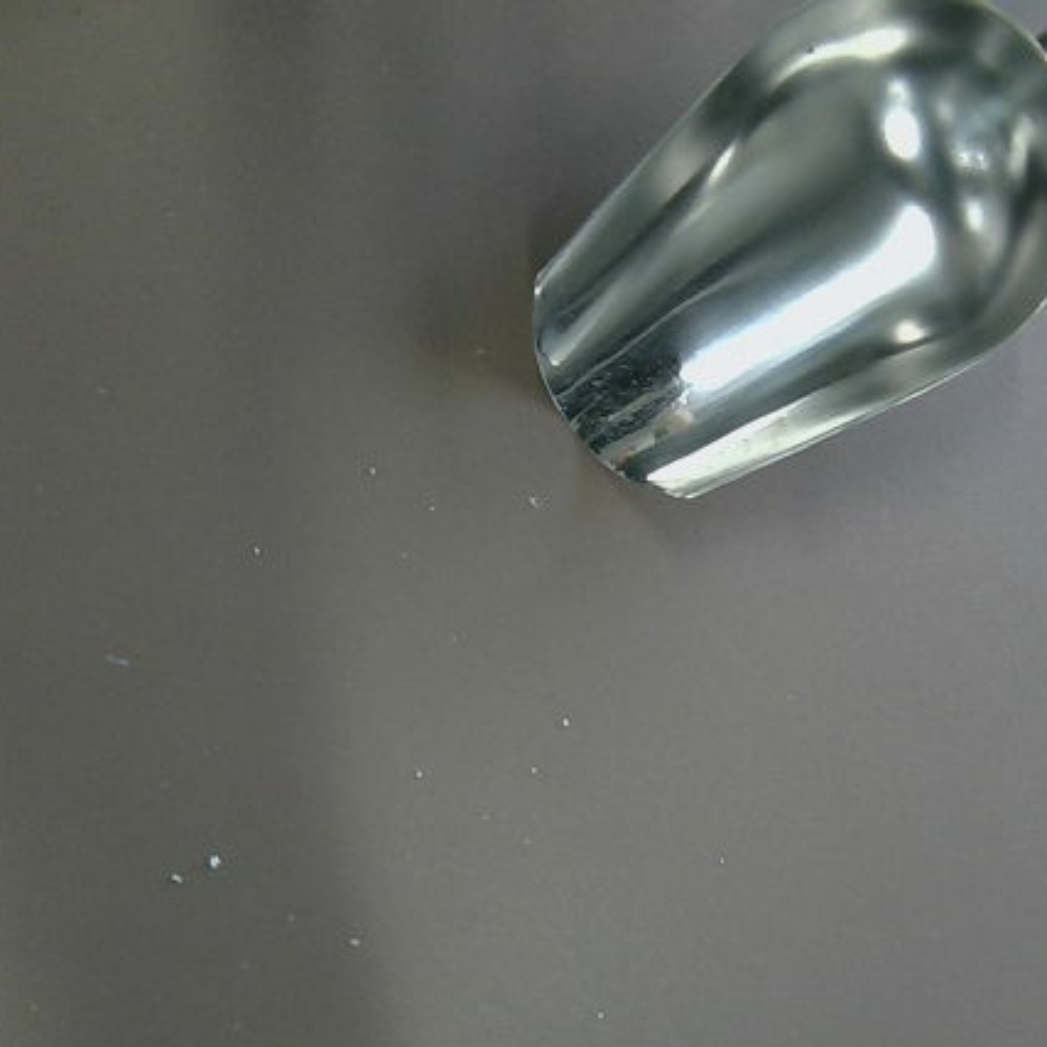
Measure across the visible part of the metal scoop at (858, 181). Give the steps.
Physical size ≈ 9.9 cm
Edge pixels: (744, 59), (1004, 339)
Apparent size = √((1004 − 744)² + (339 − 59)²) = 382 px
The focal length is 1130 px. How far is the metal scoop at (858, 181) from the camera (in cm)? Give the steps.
Depth = focal length × physical size ÷ apparent size = 1130 × 9.9 ÷ 382 = 29.3 cm
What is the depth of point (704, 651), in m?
0.32
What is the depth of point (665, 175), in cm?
29.0
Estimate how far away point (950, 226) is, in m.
0.30
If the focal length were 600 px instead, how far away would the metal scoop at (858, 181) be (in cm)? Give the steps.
Depth = focal length × physical size ÷ apparent size = 600 × 9.9 ÷ 382 = 15.5 cm
